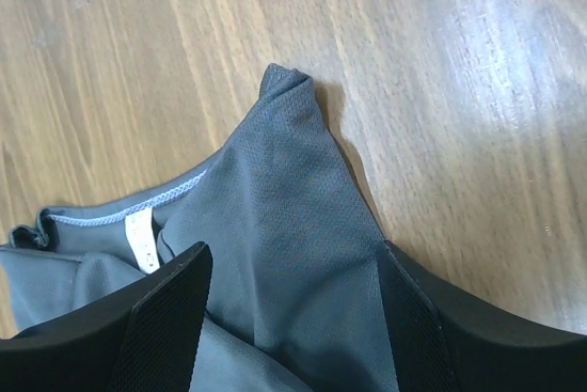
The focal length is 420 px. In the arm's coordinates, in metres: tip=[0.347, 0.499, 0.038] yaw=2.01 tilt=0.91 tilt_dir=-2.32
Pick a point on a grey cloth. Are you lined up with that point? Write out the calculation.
Grey cloth: pixel (292, 372)
Where the gripper would land if lowered straight down: (302, 247)
Gap right in the picture ≈ -0.008 m
Gap up in the picture ≈ -0.052 m
Picture right, in the arm's axes = (cos(yaw), sin(yaw)) = (cos(2.01), sin(2.01)) = (-0.425, 0.905)
Picture up, in the arm's axes = (-sin(yaw), cos(yaw)) = (-0.905, -0.425)
Move = gap right × picture right + gap up × picture up = -0.008 × (-0.425, 0.905) + (-0.052) × (-0.905, -0.425) = (0.050, 0.015) m
Target = tip + move = (0.347, 0.499) + (0.050, 0.015) = (0.397, 0.514) m
Length of the move = √(0.050² + 0.015²) = 0.052 m
Lined up (within 0.02 m)? 0.052 ≥ 0.02, so no
